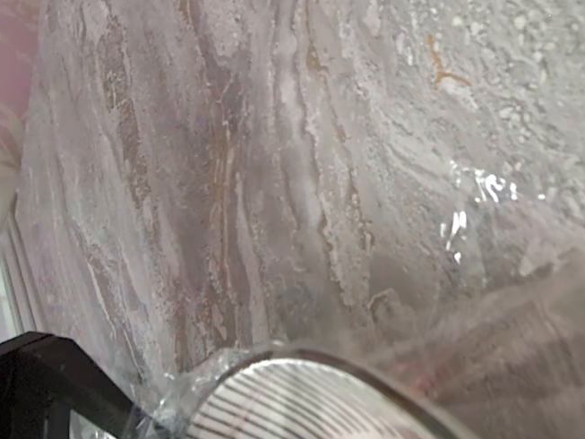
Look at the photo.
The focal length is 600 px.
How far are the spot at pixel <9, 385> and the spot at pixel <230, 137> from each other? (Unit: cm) Roughly 11.3 cm in a straight line.
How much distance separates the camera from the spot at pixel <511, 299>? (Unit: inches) The camera is 5.3 in from the spot at pixel <511, 299>.
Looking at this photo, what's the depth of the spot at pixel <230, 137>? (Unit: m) The depth is 0.260 m.
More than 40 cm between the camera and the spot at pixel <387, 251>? No.
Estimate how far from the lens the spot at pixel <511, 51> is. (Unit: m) The camera is 0.131 m from the spot at pixel <511, 51>.
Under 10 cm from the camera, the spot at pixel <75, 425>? No.
